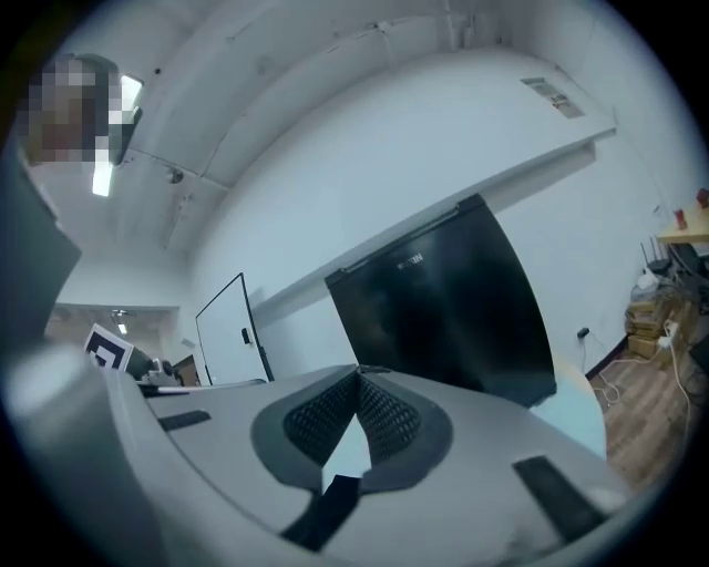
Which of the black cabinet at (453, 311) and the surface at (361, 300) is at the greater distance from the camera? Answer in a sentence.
I'd go with the surface at (361, 300).

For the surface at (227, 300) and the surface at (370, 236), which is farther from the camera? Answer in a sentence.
The surface at (227, 300) is the farther one.

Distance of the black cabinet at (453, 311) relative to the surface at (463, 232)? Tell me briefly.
Straight line: 0.153 metres.

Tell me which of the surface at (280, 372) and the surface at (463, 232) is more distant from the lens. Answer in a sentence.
The surface at (280, 372) is the more distant one.

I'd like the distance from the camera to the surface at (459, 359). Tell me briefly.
0.270 metres or so.

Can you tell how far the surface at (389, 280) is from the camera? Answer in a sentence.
The depth is 0.334 metres.

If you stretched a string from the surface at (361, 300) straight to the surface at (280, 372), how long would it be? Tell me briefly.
About 1.375 metres apart.

